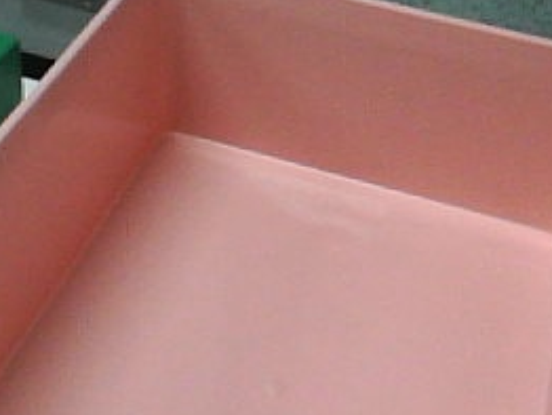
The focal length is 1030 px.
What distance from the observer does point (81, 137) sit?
1.465 ft

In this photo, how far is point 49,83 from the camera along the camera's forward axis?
0.408m

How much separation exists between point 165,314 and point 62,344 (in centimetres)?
4.7

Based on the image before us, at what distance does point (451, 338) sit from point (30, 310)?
0.606 ft

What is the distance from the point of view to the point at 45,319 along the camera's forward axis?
443 mm

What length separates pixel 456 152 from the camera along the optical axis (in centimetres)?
51.4

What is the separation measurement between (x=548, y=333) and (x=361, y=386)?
0.097 meters

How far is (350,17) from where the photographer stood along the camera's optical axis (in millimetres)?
487

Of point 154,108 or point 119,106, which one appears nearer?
point 119,106

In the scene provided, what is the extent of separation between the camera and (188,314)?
456 mm

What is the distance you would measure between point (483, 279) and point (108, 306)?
0.583 feet

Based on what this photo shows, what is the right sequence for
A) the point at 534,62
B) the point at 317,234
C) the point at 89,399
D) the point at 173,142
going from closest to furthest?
the point at 89,399 → the point at 534,62 → the point at 317,234 → the point at 173,142

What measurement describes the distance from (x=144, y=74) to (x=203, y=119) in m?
0.051

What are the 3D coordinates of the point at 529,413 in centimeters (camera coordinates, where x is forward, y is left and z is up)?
(43.7, -10.6, -8.7)

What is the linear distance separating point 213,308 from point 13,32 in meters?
0.212

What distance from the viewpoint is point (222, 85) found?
52.9 centimetres

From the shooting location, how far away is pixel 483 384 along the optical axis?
446 mm

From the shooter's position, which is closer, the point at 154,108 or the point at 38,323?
the point at 38,323

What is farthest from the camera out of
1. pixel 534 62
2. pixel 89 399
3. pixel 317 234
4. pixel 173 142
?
pixel 173 142

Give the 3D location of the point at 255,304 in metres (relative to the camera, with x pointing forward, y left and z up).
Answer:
(0.465, 0.009, -0.044)

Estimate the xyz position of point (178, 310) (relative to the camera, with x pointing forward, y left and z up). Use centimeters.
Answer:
(45.6, 4.3, -4.6)

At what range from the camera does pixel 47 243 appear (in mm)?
435

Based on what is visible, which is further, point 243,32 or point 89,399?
point 243,32
